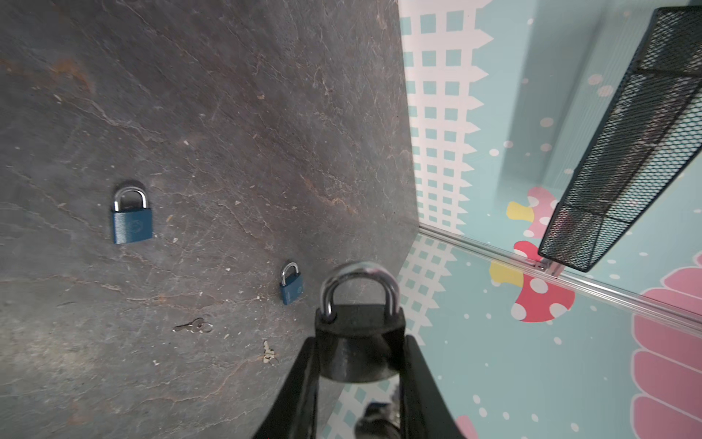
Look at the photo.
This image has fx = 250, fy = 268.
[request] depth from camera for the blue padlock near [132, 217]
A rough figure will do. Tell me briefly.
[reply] Maybe 194 mm.
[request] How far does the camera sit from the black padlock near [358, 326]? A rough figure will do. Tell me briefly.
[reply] Estimated at 85 mm.
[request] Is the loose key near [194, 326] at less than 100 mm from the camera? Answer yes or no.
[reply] No
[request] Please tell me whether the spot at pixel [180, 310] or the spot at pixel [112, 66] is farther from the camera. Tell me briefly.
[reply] The spot at pixel [180, 310] sits farther back.
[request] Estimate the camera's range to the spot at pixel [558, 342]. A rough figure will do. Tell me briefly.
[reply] Roughly 684 mm from the viewpoint.
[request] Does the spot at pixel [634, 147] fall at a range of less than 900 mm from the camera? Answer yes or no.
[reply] Yes
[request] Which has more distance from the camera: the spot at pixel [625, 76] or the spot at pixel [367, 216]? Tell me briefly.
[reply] The spot at pixel [367, 216] is deeper.
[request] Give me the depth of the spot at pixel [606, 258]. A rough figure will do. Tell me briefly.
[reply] I'd say 653 mm.
